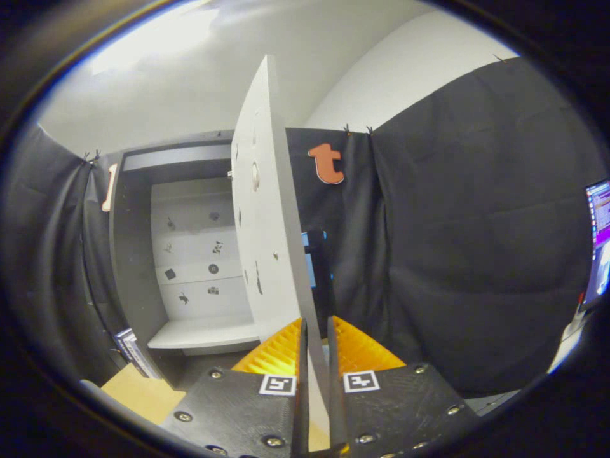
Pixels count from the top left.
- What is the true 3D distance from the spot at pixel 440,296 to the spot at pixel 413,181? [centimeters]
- 28.2 cm
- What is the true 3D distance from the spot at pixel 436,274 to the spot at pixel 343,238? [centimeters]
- 22.4 cm
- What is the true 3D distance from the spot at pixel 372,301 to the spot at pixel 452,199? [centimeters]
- 32.2 cm
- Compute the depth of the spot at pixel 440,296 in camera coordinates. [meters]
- 0.339 m
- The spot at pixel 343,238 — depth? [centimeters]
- 46.0 cm
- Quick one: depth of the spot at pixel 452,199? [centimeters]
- 31.1 cm
